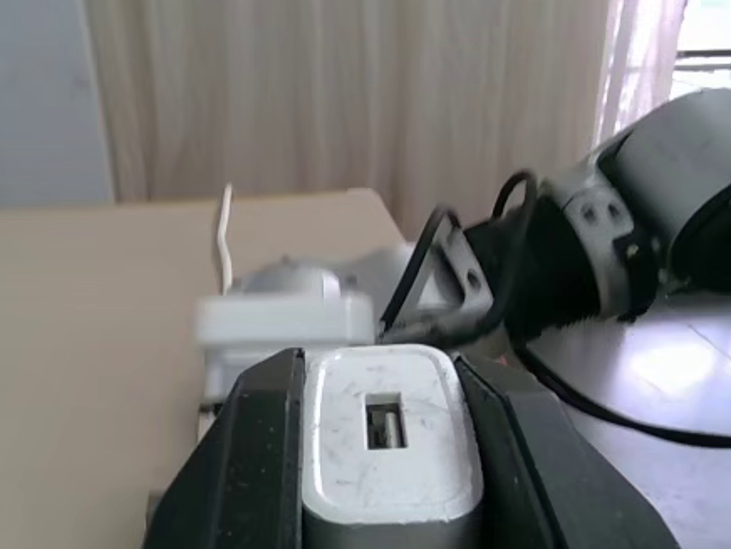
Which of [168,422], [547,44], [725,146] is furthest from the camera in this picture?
[547,44]

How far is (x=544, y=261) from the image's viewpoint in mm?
268

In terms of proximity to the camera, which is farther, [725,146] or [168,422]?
[168,422]

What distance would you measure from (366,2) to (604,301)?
1.159 m

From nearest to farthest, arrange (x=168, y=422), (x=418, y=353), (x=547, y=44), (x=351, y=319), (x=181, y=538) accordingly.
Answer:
(x=181, y=538), (x=418, y=353), (x=351, y=319), (x=168, y=422), (x=547, y=44)

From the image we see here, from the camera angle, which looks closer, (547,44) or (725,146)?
(725,146)

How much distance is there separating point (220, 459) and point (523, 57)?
1439mm

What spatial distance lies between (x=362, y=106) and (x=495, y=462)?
1.351 m

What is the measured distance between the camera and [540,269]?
26.8 cm

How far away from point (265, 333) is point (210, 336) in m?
0.015

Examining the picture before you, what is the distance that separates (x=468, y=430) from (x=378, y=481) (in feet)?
0.047

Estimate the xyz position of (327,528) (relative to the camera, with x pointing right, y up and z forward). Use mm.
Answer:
(-4, -28, 71)

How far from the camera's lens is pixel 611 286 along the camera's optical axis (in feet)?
0.856

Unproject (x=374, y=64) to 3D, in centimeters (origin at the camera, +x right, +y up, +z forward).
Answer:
(1.5, 41.2, 134.0)

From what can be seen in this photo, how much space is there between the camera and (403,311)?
25.4 cm

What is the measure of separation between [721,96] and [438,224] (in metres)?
0.115

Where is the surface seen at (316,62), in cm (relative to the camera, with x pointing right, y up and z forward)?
(-9.9, 41.3, 132.2)

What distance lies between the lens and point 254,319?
0.177 metres

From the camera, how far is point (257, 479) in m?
0.066

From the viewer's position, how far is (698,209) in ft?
0.789

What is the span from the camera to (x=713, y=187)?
9.43 inches

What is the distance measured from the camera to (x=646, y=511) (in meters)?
0.065

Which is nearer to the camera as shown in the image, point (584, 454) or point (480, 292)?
point (584, 454)
